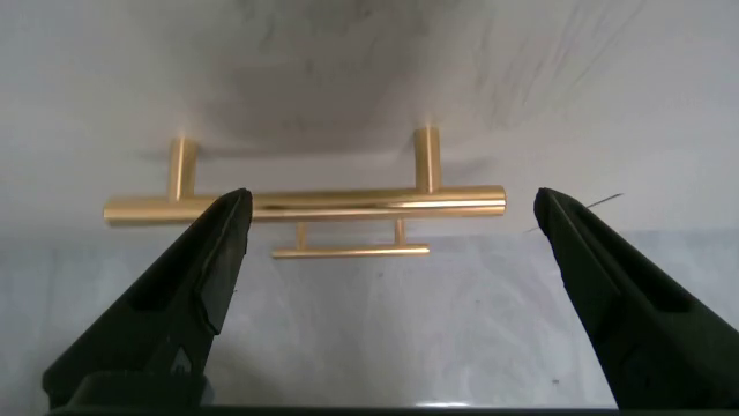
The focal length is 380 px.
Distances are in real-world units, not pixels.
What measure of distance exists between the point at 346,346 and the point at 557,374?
0.948 ft

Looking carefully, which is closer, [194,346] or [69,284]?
[194,346]

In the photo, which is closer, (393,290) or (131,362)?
(131,362)

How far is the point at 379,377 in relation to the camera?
520mm

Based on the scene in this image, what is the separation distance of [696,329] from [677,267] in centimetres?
58.4

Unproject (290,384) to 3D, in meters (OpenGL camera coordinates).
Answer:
(-0.108, -0.246, -0.525)

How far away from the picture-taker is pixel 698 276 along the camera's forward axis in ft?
1.696

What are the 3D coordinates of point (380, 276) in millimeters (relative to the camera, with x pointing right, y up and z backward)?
(18, -98, -539)

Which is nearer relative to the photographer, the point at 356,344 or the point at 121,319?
the point at 121,319

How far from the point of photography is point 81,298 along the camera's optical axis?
542 mm

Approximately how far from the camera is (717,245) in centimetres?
51.7

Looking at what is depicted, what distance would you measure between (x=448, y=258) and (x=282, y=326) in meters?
0.256

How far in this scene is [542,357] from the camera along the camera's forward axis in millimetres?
513

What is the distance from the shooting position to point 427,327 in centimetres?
52.9

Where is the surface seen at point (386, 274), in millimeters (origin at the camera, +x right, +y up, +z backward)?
(26, -95, -539)

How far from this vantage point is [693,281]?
20.47 inches

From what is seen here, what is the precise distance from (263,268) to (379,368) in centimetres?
21.5

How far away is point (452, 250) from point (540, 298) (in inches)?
5.52

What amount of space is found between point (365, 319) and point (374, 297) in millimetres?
33

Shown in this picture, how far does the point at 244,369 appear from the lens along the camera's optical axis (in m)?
0.532

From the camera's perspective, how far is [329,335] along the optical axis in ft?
1.752
